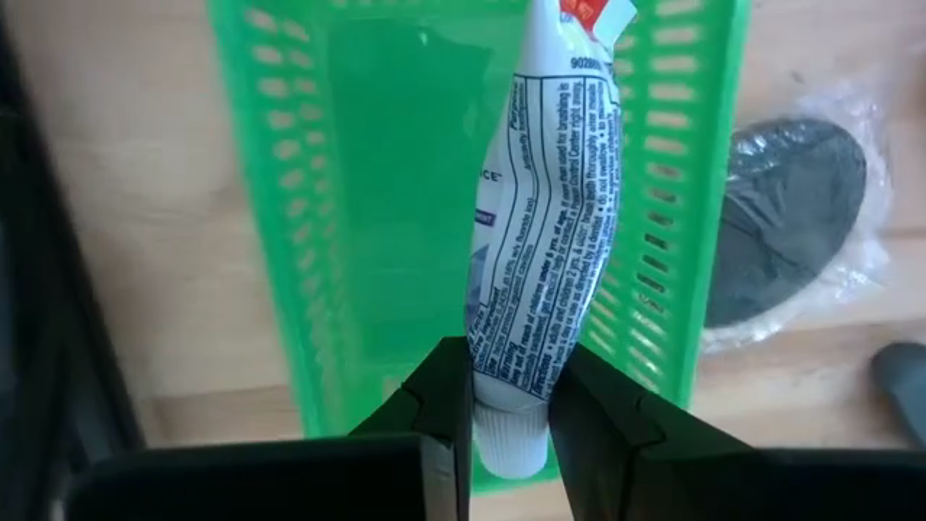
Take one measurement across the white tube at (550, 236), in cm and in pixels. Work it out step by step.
Real size ≈ 2.4 cm
Edge pixels: (475, 229), (610, 243)
Size in the image = sqrt((610 - 475)^2 + (243 - 229)^2) = 136 px
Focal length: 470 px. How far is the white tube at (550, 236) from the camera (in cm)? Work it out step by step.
Distance from the camera = focal length * real size / size in the image = 470 * 2.4 / 136 = 8.3 cm
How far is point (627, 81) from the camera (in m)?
0.142
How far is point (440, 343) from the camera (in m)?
0.099
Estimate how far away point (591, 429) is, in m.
0.072
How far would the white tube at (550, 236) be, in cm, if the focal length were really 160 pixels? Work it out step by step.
Distance from the camera = focal length * real size / size in the image = 160 * 2.4 / 136 = 2.8 cm
